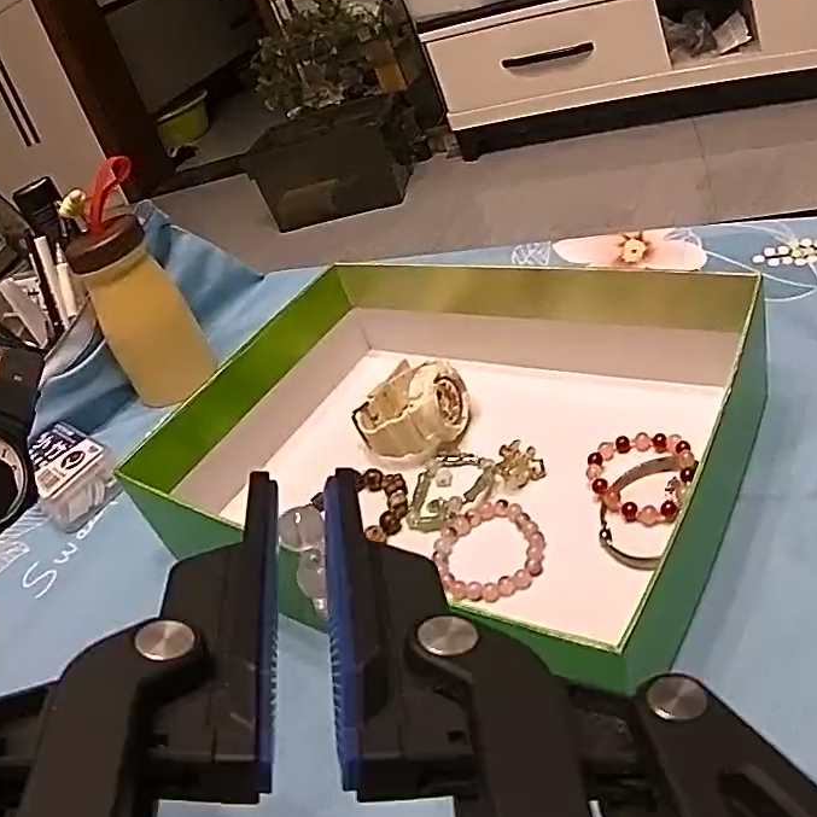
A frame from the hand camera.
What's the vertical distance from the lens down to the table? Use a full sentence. The lens's height over the table is 27.5 cm.
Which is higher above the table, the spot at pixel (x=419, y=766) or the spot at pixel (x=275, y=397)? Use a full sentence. Of the spot at pixel (x=419, y=766) and the spot at pixel (x=275, y=397), the spot at pixel (x=419, y=766) is higher.
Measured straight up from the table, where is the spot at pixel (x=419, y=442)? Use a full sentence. Relative to the table, the height of the spot at pixel (x=419, y=442) is 1.7 cm.
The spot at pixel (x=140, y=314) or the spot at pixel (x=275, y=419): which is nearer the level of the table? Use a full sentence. The one that's lower is the spot at pixel (x=275, y=419).
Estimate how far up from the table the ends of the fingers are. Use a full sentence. The fingertips are 18.6 cm off the table.
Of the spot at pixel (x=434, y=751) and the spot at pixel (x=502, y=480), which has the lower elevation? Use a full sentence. The one that's lower is the spot at pixel (x=502, y=480).
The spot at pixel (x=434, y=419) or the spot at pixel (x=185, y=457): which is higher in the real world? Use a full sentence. The one that's higher is the spot at pixel (x=185, y=457).
